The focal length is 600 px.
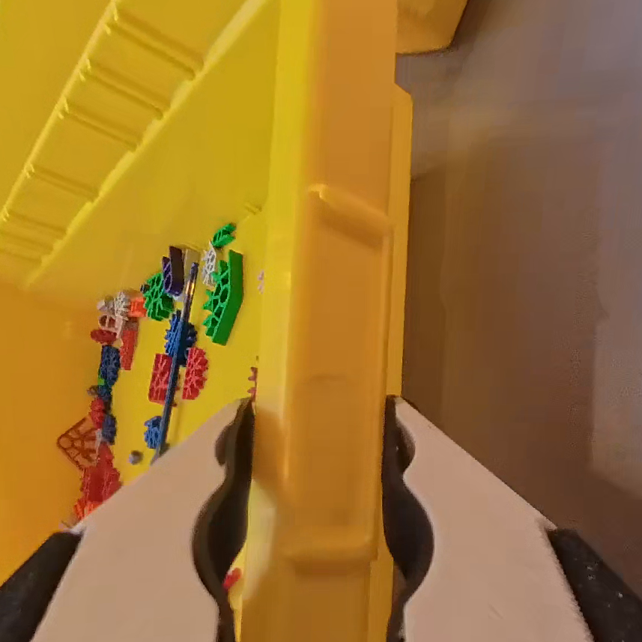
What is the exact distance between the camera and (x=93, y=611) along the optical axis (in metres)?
0.073

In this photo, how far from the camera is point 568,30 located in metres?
0.187

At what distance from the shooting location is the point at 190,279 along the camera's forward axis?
0.971 ft

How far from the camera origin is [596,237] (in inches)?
6.30

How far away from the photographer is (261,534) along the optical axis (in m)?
0.118

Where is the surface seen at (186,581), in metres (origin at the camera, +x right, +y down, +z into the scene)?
(-0.019, 0.036, 0.078)

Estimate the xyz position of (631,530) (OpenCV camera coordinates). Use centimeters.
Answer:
(7.1, 4.8, 12.9)

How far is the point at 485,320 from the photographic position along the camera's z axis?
0.585 ft

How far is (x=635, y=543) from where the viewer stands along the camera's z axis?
0.127 m

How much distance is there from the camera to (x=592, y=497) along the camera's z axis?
0.453 ft

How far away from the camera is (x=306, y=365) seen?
0.130 metres

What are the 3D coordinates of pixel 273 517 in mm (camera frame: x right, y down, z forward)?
(-10, 41, 117)
